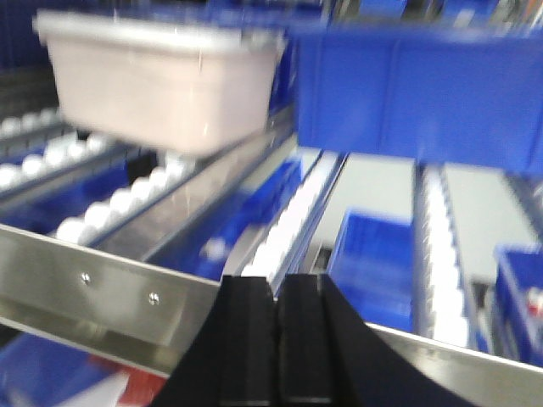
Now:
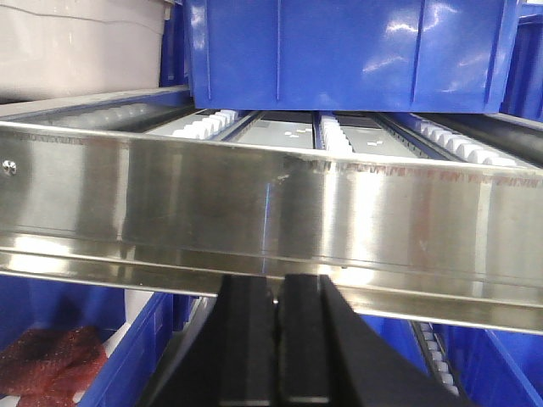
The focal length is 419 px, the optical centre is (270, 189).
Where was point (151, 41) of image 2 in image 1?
[262, 92]
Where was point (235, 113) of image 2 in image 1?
[337, 158]
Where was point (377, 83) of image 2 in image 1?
[492, 141]
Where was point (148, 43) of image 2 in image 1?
[260, 94]
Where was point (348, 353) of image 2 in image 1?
on the gripper
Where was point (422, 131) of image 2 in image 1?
[537, 194]
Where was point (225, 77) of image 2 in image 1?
[330, 124]
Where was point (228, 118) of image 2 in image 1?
[330, 169]
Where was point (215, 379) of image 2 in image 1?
on the gripper
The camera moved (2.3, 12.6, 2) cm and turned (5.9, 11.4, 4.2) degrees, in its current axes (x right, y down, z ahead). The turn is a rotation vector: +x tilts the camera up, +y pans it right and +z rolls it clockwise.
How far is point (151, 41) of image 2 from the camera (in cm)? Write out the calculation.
Match in image 1: (262, 92)
Lens distortion: small
Without the rotation = (262, 92) rotated by (-5.9, -11.4, -4.2) degrees = (172, 139)
Shift in y = 139 - 41 = 98 px
Pixels from centre = 139 - 189 = -50 px
Depth = (focal length * move down - pixels from centre * move ahead) / shift = (419 * 12.6 - (-50) * 2) / 98 = (5279.4 - (-100)) / 98 = 5379.4 / 98 = 54.9 cm
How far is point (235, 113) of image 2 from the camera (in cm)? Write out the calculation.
Match in image 1: (337, 158)
Lens distortion: small
Without the rotation = (337, 158) rotated by (-5.9, -11.4, -4.2) degrees = (252, 200)
Shift in y = 200 - 113 = 87 px
Pixels from centre = 200 - 189 = 11 px
Depth = (focal length * move down - pixels from centre * move ahead) / shift = (419 * 12.6 - 11 * 2) / 87 = (5279.4 - 22) / 87 = 5257.4 / 87 = 60.4 cm
